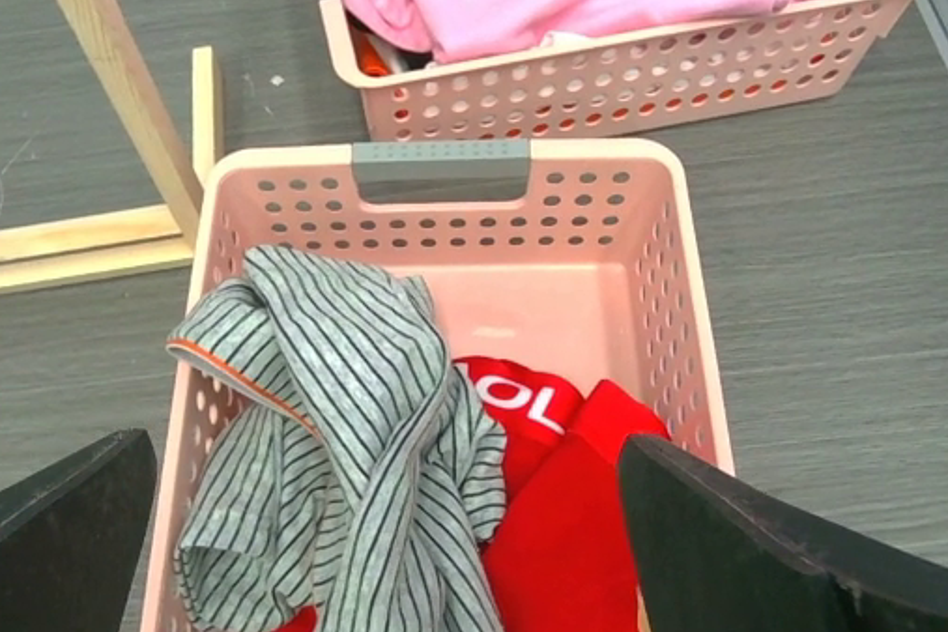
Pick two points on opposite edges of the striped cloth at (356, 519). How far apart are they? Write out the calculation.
True size ~ 11.8 cm
Opposite edges: (184, 528), (503, 512)
Apparent size = sqrt((503 - 184)**2 + (528 - 512)**2) = 319 px
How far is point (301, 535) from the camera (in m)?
0.309
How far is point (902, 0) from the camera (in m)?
0.392
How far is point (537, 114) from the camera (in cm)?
42.5
